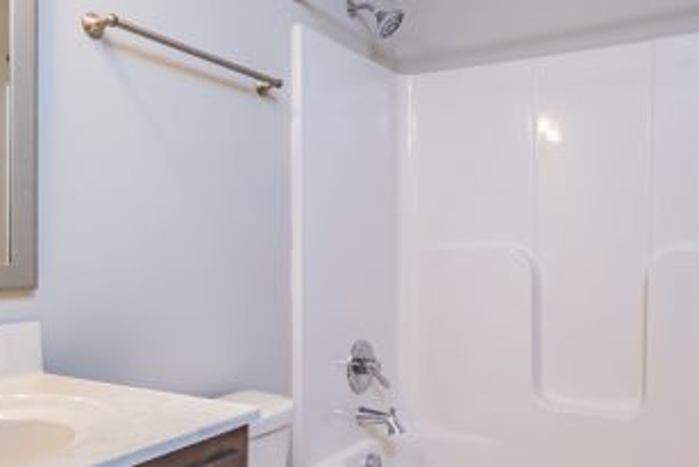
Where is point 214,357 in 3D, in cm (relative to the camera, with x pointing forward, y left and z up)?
(170, 36, -33)

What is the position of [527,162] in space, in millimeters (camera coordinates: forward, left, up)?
(2430, -642, 262)

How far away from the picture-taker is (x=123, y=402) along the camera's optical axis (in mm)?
1014

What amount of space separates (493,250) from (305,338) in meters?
0.86

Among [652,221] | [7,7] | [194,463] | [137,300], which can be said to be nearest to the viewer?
[194,463]

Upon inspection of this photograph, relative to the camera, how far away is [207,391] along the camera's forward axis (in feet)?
5.50

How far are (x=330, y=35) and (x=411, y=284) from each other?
1008 mm

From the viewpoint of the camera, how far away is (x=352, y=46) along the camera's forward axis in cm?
242

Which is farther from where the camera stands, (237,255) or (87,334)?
(237,255)

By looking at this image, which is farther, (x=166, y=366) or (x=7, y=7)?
(x=166, y=366)

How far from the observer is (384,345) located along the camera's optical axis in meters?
2.50

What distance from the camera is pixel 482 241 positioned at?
2494 millimetres

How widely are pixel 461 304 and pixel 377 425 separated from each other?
0.56 m

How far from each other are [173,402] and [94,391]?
170mm

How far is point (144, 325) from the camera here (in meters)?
1.48

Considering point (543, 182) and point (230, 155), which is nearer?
point (230, 155)

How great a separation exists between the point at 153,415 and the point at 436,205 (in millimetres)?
1800

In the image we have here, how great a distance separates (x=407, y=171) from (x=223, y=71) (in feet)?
3.54

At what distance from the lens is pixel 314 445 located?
78.6 inches

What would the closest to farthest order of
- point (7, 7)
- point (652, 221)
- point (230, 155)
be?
1. point (7, 7)
2. point (230, 155)
3. point (652, 221)

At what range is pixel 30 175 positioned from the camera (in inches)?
48.0

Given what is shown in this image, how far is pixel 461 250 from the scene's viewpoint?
2526 millimetres

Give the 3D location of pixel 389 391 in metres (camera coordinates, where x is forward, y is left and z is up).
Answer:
(2.47, -0.14, -0.59)
